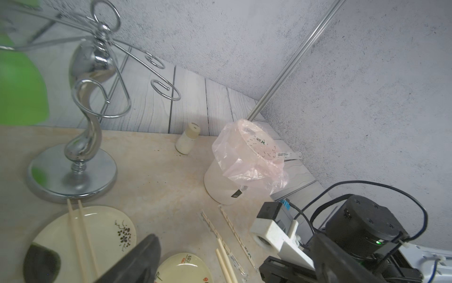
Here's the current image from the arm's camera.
| lateral and vertical gripper move to the cream plate at (186,269) (mm) | 106 to the left / 310 down |
| the white bin at (220,181) lateral position vs fingertips (mm) | 36 to the left |
| axial distance tip to the cream plate at (186,269) (mm) | 148 |
